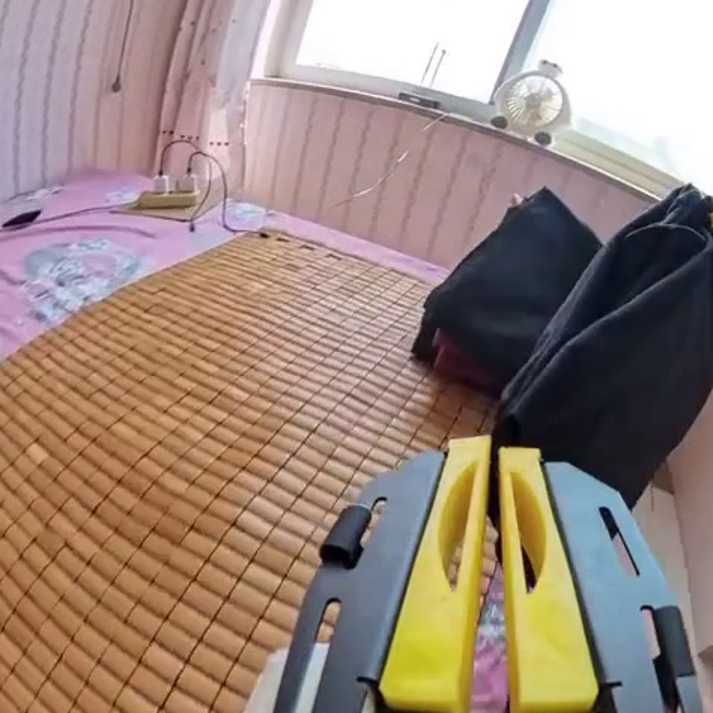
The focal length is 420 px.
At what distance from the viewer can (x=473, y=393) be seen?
67.2cm

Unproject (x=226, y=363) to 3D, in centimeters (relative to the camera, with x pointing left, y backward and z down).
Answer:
(20.3, -66.7, 0.5)

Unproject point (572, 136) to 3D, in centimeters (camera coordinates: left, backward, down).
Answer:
(-66.9, -125.1, -79.9)

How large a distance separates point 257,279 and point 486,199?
875 millimetres

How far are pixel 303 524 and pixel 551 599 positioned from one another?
0.419 m

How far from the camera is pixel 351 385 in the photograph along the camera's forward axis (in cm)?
65.2

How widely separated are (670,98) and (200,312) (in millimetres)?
1562

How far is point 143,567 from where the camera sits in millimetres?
386

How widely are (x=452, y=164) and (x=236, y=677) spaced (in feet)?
4.901

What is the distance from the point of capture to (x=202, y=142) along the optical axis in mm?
1629

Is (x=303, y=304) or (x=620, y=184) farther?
(x=620, y=184)

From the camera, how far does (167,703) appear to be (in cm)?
27.6

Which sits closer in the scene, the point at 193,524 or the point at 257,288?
the point at 193,524

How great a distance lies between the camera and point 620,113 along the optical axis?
3.858 ft

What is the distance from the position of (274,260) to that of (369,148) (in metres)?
0.783

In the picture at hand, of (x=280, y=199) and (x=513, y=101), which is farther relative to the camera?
(x=280, y=199)

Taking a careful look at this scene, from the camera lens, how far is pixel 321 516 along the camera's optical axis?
45.6 cm

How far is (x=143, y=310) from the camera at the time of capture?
30.22 inches

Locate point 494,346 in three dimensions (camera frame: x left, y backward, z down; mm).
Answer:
(-196, -593, -17)

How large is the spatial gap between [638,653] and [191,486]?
0.501 metres

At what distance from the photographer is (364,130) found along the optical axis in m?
1.491

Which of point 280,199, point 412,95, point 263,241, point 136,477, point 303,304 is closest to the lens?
point 136,477

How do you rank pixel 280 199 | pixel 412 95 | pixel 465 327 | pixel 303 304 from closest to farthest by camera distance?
1. pixel 465 327
2. pixel 303 304
3. pixel 412 95
4. pixel 280 199
